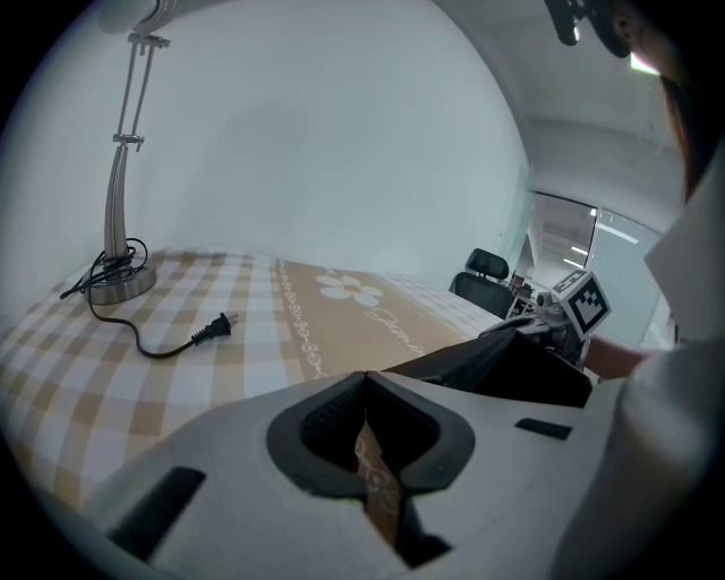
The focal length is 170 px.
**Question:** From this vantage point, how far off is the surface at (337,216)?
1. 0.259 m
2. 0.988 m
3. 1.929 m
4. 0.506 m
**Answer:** 4

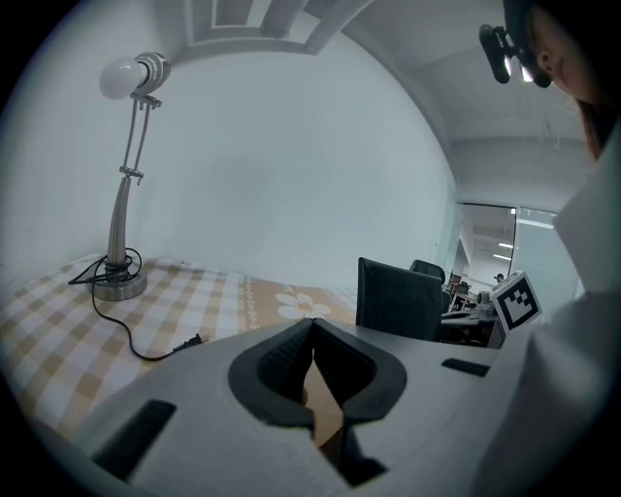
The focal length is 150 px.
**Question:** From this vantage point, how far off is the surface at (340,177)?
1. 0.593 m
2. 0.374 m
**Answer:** 1

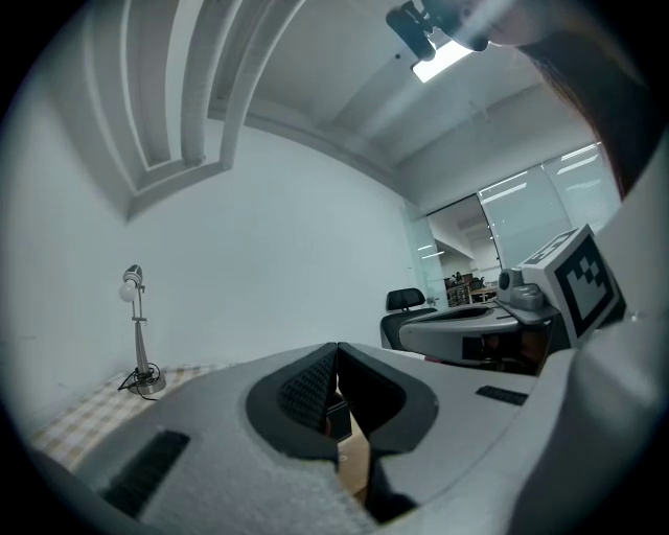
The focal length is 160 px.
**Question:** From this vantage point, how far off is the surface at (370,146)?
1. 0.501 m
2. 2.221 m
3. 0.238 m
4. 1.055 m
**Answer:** 2

